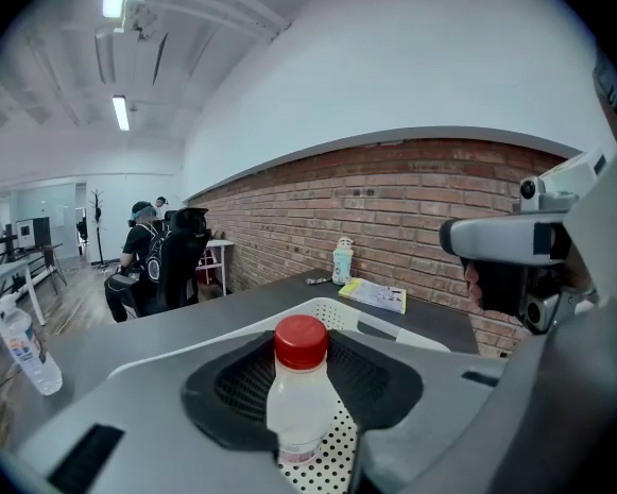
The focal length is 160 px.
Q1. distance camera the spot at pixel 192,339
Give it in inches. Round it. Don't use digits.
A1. twelve inches

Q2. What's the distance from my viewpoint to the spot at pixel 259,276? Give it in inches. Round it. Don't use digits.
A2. fifty-six inches

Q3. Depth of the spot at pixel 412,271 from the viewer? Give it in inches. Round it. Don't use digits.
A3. twenty-six inches

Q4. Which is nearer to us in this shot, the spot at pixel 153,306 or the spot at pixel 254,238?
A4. the spot at pixel 153,306

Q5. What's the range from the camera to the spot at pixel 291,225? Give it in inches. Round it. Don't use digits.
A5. forty-three inches

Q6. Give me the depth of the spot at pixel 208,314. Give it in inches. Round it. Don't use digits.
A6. seventeen inches

